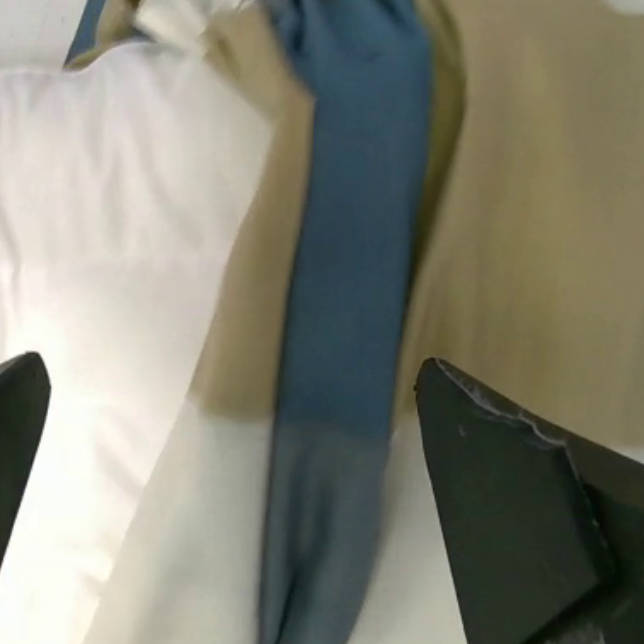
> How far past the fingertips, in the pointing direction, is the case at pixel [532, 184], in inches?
Projected onto the approach axis, the distance from the fingertips to the case at pixel [532, 184] comes to 4.1 in.
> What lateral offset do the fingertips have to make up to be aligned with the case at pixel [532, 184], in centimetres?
Taken left-right from the claw, the case at pixel [532, 184] is located 10.5 cm to the right.
